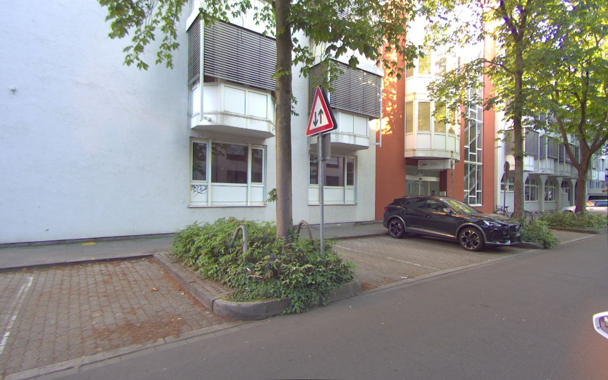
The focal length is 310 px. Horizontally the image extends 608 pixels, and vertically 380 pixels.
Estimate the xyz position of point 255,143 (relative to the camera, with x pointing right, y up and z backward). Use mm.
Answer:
(-1826, 1698, -11226)

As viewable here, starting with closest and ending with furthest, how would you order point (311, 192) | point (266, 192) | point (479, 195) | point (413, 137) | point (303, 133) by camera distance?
point (266, 192) → point (303, 133) → point (311, 192) → point (413, 137) → point (479, 195)

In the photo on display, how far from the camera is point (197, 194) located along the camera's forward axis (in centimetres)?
1002

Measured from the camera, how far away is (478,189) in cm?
2208

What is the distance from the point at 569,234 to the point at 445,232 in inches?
281

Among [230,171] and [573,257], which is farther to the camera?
[230,171]

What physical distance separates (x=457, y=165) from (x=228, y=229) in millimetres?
18550

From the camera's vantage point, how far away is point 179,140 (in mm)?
9576

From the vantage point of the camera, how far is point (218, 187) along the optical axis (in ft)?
34.3

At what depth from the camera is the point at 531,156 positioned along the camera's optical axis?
2623 cm

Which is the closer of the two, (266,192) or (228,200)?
(266,192)

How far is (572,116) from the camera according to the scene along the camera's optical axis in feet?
51.8

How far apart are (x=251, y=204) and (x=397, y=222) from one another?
5240 millimetres

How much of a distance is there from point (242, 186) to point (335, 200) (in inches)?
173

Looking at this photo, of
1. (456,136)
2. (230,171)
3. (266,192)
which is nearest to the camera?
(266,192)

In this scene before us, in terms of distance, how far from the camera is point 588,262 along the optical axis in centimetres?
717

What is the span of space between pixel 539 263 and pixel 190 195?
375 inches

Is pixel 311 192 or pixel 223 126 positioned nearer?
pixel 223 126

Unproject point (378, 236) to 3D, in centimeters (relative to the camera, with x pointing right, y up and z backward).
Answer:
(257, -149, -1103)

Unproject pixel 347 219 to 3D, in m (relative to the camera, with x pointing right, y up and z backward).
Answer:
(1.86, -1.19, -14.01)

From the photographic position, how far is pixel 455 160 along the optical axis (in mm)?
19998

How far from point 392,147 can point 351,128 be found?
15.2 ft

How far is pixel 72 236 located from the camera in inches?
316
